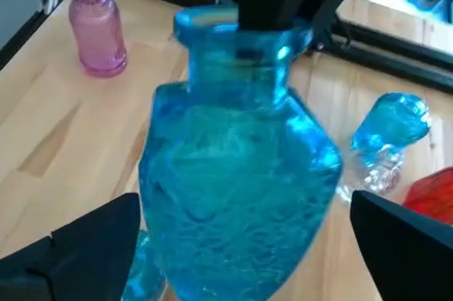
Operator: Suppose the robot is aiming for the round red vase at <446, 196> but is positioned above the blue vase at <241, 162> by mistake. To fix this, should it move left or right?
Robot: right
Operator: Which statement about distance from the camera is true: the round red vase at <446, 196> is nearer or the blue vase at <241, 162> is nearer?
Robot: the blue vase is nearer
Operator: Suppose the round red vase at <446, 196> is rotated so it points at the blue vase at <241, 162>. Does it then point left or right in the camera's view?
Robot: left
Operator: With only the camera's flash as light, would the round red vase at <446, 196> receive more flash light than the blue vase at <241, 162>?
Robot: no
